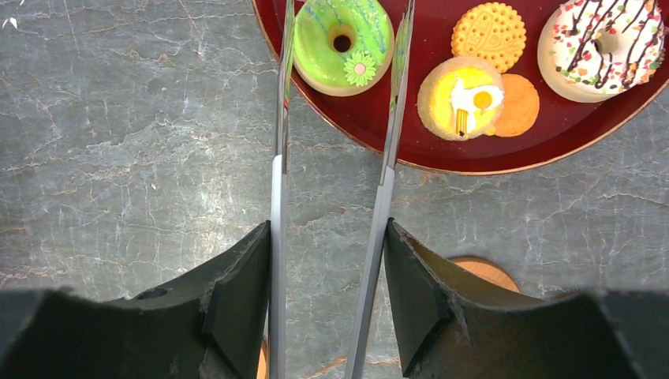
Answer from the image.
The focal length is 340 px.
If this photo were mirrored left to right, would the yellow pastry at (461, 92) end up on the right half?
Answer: no
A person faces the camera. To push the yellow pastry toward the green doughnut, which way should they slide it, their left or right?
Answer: right
